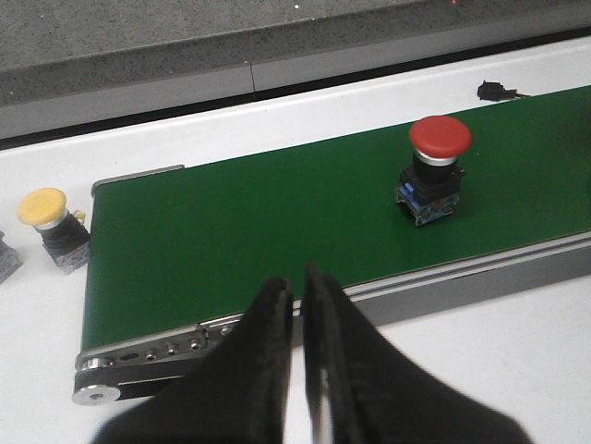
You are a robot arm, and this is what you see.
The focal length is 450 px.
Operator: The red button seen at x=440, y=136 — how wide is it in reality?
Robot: 3.6 centimetres.
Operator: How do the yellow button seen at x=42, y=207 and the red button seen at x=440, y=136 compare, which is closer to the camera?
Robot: The red button.
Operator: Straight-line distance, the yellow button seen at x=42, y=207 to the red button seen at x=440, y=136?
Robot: 30.9 centimetres.
